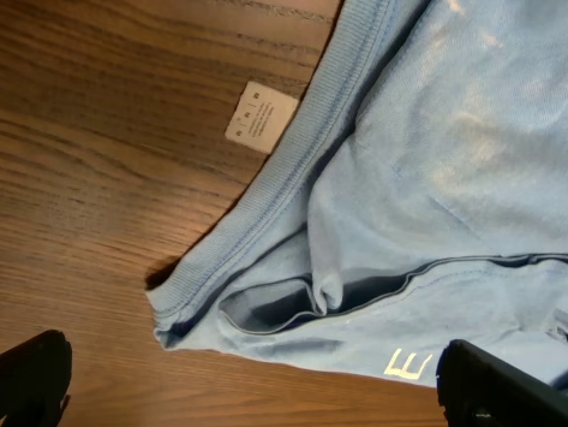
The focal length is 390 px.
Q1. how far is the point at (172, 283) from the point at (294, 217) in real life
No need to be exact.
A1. 7 cm

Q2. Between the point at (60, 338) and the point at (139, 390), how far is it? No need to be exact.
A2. 19 cm

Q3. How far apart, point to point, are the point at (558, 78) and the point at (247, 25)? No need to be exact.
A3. 14 cm

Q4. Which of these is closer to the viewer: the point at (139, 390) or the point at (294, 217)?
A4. the point at (294, 217)

